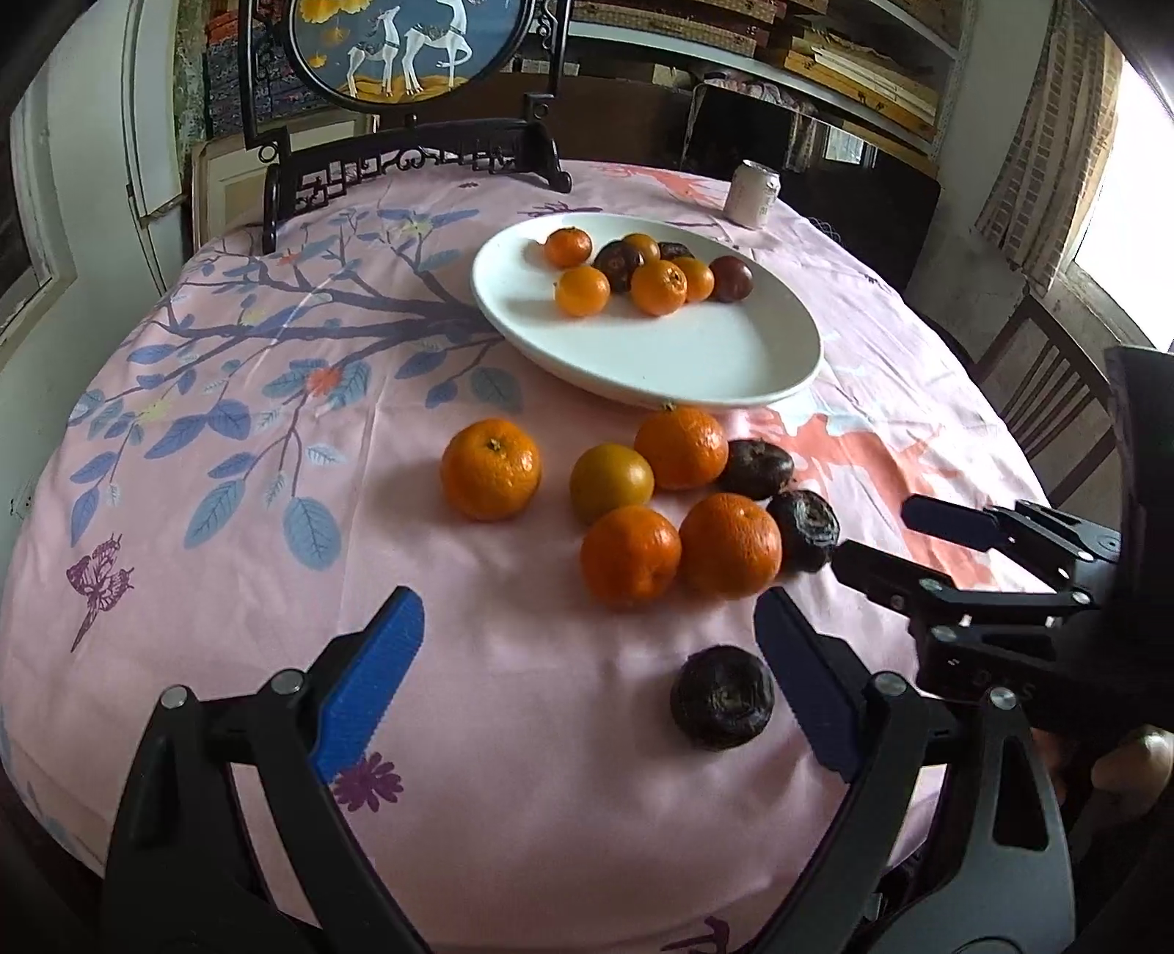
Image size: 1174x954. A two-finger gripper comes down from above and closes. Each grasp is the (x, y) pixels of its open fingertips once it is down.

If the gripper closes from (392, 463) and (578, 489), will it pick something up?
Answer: No

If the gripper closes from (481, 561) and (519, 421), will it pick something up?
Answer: Yes

